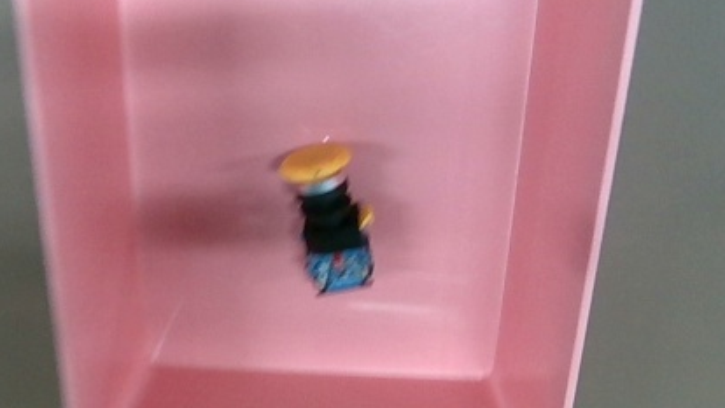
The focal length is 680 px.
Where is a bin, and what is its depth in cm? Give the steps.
Location: (615, 114)
Edge pixels: (32, 149), (617, 145)
Size in the image = sqrt((617 - 32)^2 + (149 - 145)^2) = 585 px
Actual size ≈ 24.4 cm
Distance = focal length * actual size / size in the image = 680 * 24.4 / 585 = 28.4 cm
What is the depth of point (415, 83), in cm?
36.2
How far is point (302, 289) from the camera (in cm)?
41.0
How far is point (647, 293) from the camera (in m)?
0.396
